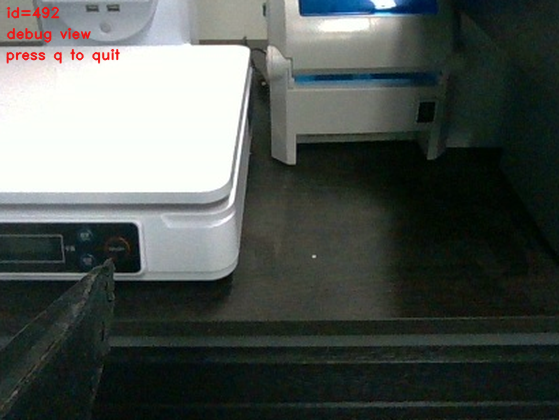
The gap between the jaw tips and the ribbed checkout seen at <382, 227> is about 36.5 centimeters.
